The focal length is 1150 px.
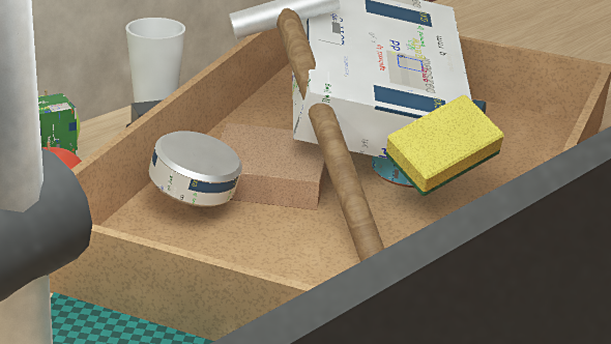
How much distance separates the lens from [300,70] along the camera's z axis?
1.124m

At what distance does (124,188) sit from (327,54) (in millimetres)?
242

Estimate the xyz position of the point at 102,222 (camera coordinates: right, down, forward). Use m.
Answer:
(-0.194, 0.048, 1.083)

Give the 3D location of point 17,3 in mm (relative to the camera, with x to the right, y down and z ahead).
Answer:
(-164, -96, 647)

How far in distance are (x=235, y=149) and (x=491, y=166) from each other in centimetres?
28.2

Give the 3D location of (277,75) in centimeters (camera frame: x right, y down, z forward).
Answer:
(-3.6, -12.1, 143.1)

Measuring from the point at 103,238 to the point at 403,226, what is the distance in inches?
12.60

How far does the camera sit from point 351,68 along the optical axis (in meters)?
1.143

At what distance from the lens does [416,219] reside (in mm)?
1131

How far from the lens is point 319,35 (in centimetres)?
117.2

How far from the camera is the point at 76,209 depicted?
0.730 meters

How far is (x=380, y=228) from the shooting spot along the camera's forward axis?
3.643ft

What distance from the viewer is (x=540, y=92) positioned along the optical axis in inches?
53.93

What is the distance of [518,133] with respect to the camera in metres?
1.324

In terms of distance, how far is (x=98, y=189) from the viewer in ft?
3.483
